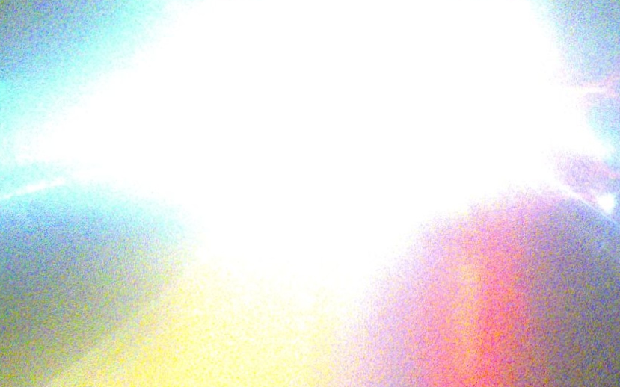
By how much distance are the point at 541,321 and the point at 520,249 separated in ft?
2.44

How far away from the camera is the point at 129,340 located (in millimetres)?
15245

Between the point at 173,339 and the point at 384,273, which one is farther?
the point at 384,273

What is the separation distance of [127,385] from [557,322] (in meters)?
12.7

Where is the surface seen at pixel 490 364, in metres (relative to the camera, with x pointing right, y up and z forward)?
(1.81, -1.70, 25.64)

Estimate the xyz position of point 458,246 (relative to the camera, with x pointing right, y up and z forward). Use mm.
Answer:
(1471, -520, 25429)

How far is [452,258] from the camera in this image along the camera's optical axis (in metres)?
25.5

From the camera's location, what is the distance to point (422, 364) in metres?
25.6

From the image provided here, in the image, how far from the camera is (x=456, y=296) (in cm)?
2547

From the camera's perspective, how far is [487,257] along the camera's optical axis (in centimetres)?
2548

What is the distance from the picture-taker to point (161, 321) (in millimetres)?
16371

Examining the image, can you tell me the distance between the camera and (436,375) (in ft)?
82.9

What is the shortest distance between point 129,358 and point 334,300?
11.5 m

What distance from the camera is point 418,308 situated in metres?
25.6

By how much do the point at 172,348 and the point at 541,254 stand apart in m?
11.0

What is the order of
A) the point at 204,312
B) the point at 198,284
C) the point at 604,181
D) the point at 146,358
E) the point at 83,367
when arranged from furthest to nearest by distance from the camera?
the point at 604,181 → the point at 198,284 → the point at 204,312 → the point at 146,358 → the point at 83,367

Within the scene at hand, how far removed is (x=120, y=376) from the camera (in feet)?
43.6

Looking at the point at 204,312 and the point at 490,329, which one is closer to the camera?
the point at 204,312

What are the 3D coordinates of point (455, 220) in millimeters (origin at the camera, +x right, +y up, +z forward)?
(1445, -261, 25412)

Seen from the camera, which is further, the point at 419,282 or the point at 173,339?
the point at 419,282

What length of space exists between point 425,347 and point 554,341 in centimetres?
128

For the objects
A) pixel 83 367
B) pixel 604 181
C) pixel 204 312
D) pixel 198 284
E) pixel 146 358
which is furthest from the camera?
pixel 604 181

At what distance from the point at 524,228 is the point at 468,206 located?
0.60 metres
